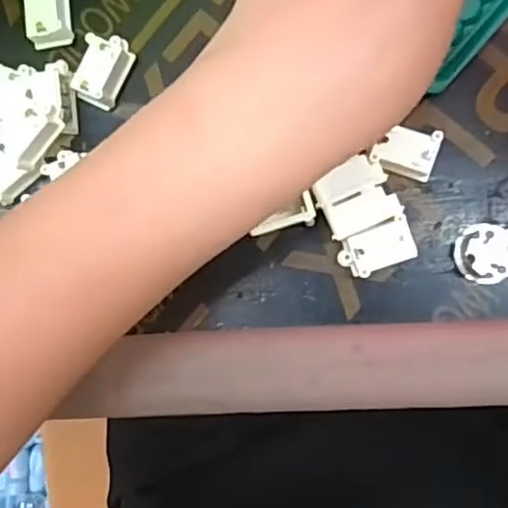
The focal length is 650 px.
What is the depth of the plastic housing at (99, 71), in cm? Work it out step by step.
Opposite edges: (116, 36), (88, 104)
Real size ≈ 3.1 cm
Size in the image = √((116 - 88)² + (104 - 36)²) = 74 px
Distance from the camera = focal length · real size / size in the image = 650 · 3.1 / 74 = 27.2 cm
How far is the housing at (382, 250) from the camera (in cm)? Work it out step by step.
Opposite edges: (340, 264), (412, 233)
Real size ≈ 3.1 cm
Size in the image = √((412 - 340)² + (264 - 233)²) = 78 px
Distance from the camera = focal length · real size / size in the image = 650 · 3.1 / 78 = 25.8 cm
